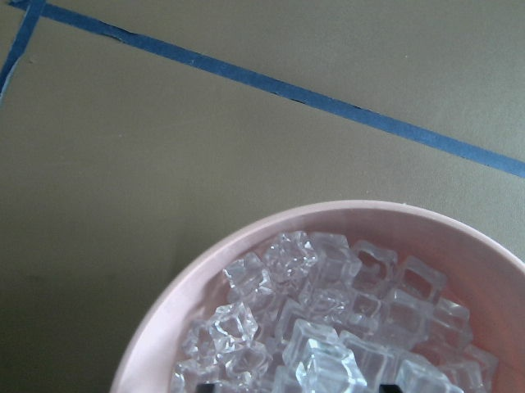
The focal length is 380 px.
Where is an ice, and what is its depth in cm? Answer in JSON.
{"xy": [374, 278], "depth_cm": 20.0}
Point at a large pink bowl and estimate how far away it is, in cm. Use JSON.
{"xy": [486, 274], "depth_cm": 17.4}
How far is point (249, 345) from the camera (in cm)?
19.5
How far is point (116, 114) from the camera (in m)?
0.255
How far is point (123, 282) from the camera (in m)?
0.247
